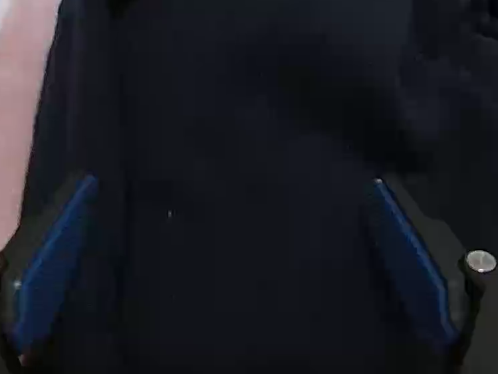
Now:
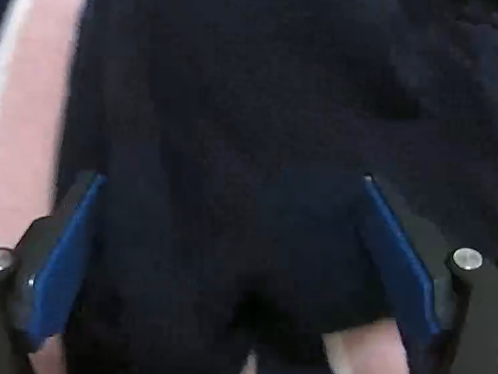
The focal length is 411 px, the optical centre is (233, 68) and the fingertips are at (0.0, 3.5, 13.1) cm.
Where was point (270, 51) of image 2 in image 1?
[259, 89]
